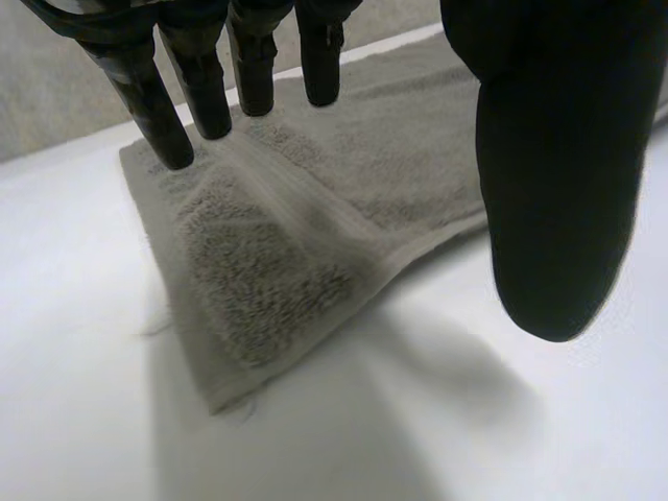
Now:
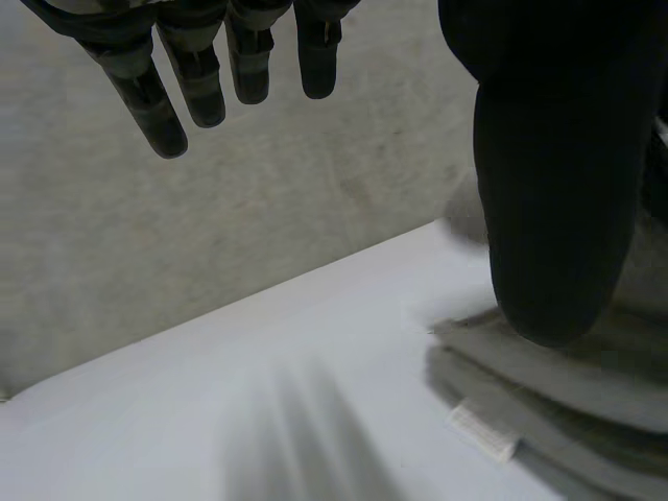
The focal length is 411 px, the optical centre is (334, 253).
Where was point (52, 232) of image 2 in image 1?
out of view
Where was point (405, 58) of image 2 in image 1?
out of view
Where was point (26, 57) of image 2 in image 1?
out of view
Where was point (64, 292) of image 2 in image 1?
[17, 65]
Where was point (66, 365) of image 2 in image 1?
[31, 147]
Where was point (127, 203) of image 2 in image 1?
out of view
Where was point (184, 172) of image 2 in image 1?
out of view
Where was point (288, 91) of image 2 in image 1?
out of view
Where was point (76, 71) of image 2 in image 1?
out of view
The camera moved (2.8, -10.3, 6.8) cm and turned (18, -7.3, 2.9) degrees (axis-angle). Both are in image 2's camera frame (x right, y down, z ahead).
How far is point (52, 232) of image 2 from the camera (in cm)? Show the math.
Match in image 1: out of view, so can't triangulate
Estimated depth ≈ 58.2 cm
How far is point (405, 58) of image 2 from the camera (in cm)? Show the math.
Match in image 1: out of view, so can't triangulate
Estimated depth ≈ 68.1 cm
